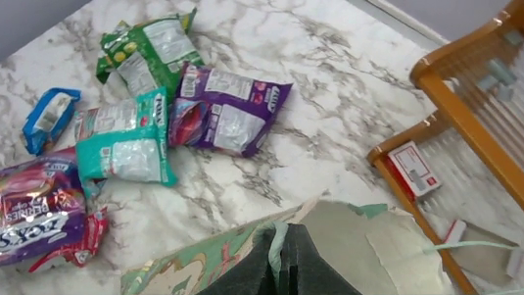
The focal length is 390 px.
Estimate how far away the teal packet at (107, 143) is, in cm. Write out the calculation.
Actual span ~ 12.7 cm
Edges: (75, 148), (165, 136)
Span in pixels = sqrt((165 - 75)**2 + (148 - 136)**2) = 91 px
Distance from the camera = focal length * actual span / span in pixels = 390 * 12.7 / 91 = 54.4 cm
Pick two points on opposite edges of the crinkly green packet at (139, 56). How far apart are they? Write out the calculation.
Actual span ~ 15.1 cm
Edges: (97, 63), (195, 49)
Span in pixels = sqrt((195 - 97)**2 + (63 - 49)**2) = 99 px
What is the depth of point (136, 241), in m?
0.50
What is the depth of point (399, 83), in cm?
56.1
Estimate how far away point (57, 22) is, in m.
0.71
